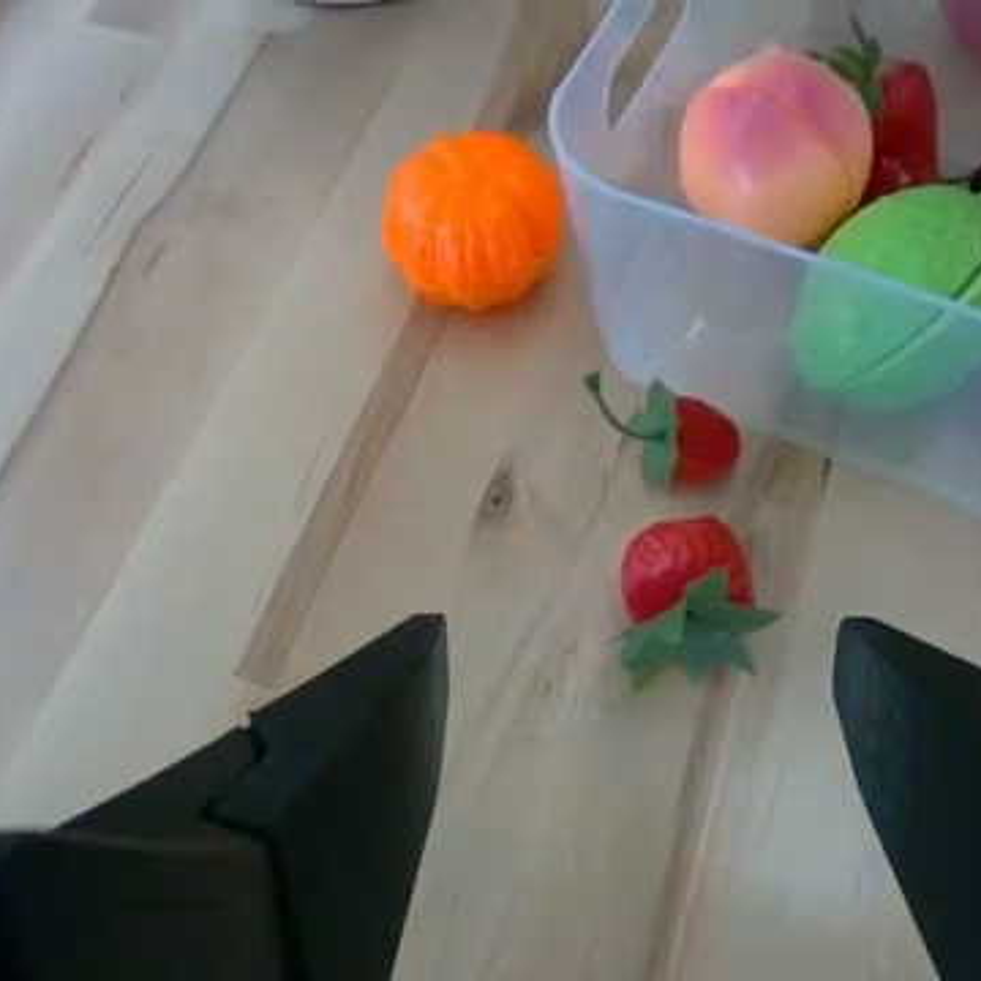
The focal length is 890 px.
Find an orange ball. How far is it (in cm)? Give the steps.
Position in the image: (472, 222)
Opposite edges: (472, 132), (472, 312)
Apparent size = 312 − 132 = 180 px
True size ≈ 5.1 cm
Distance from the camera = focal length × true size ÷ apparent size = 890 × 5.1 ÷ 180 = 25.2 cm
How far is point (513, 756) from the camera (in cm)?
21.5
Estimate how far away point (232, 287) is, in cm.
27.8
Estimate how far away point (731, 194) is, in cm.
24.0
